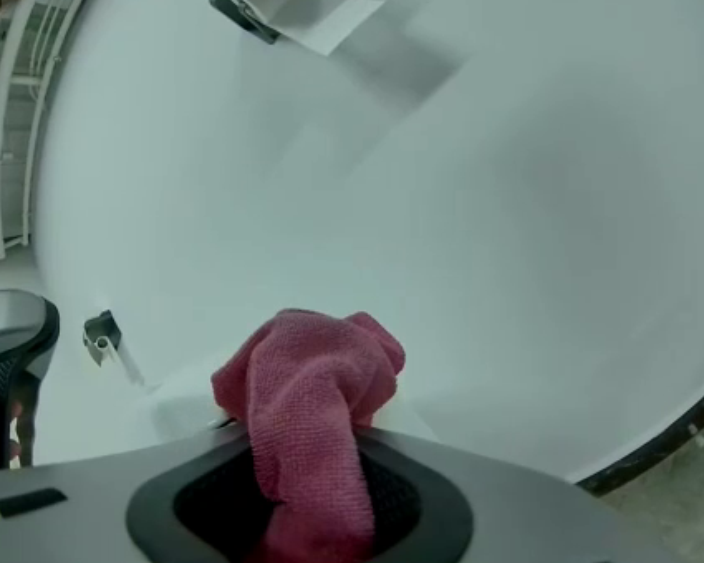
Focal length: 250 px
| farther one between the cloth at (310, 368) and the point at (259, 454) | cloth at (310, 368) |
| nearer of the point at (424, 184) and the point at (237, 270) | point at (424, 184) |
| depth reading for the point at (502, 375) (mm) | 316 |
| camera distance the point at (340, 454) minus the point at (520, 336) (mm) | -232 |
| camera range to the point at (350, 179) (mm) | 334 |
